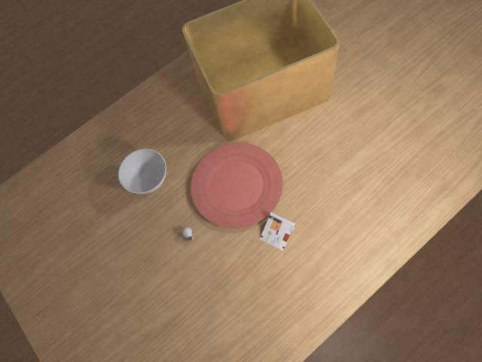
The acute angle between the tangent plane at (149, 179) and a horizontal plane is 0 degrees.
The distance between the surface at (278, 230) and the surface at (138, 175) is 16.8 inches.
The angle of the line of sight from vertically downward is 24 degrees.
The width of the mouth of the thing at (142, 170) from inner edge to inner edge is 5.0 inches.
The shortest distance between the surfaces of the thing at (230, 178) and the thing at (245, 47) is 0.6 inches.
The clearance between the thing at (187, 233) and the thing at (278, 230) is 6.7 inches.
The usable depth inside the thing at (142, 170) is 2.6 inches.
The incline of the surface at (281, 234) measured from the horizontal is 31 degrees.
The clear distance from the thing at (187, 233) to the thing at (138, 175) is 5.0 inches.
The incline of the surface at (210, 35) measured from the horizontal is 90 degrees.
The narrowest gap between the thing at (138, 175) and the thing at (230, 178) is 2.8 inches.
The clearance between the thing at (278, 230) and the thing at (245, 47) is 10.1 inches.
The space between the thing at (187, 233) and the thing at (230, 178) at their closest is 1.8 inches.
